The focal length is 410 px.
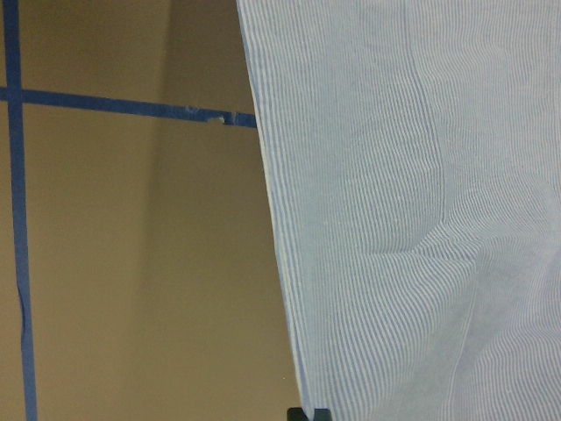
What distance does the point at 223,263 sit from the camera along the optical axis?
32.6cm

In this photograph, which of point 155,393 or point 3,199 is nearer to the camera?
point 3,199

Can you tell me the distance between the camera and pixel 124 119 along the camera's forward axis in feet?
0.95

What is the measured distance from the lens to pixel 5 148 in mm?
284

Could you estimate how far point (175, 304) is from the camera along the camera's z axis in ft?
1.08

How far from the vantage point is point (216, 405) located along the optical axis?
36.0cm

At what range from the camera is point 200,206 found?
1.028 ft

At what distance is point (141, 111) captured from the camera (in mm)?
291

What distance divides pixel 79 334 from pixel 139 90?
0.645 ft

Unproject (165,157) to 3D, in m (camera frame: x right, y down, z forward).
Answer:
(-0.085, -0.041, 0.301)

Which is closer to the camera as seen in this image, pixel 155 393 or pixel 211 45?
pixel 211 45

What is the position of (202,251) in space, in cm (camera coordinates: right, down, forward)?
(-6.1, 3.0, 32.1)

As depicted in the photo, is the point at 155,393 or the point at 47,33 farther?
the point at 155,393

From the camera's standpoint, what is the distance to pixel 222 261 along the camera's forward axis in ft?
1.07

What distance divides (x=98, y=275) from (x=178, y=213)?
0.256ft

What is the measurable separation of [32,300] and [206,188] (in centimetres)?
15.8

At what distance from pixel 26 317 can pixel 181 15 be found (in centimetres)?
25.5

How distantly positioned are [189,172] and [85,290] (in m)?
0.12

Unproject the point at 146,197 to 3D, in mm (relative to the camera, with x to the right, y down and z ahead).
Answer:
(-101, -11, 307)

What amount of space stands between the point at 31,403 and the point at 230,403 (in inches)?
6.36

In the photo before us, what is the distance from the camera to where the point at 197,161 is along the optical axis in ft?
1.00
